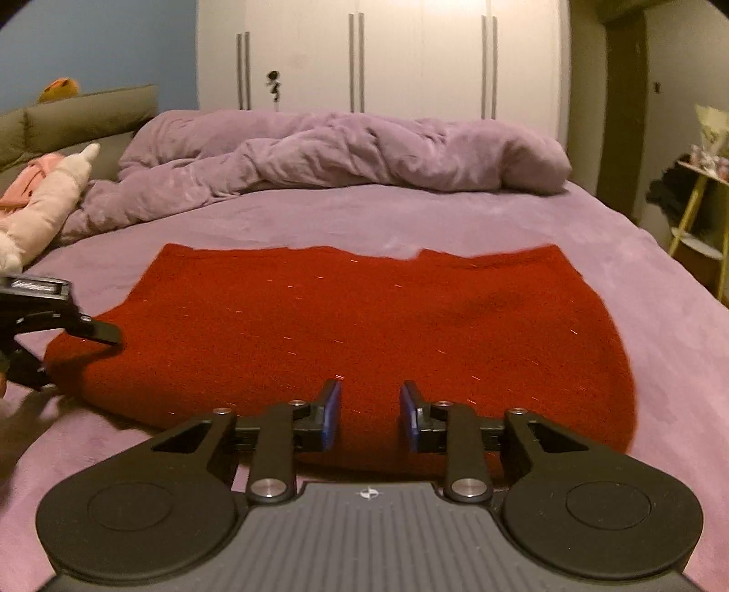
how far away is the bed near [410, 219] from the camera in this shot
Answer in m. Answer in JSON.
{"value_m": 0.576}
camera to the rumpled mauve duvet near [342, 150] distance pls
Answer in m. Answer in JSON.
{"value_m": 0.804}
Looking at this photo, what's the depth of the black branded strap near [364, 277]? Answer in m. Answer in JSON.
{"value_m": null}
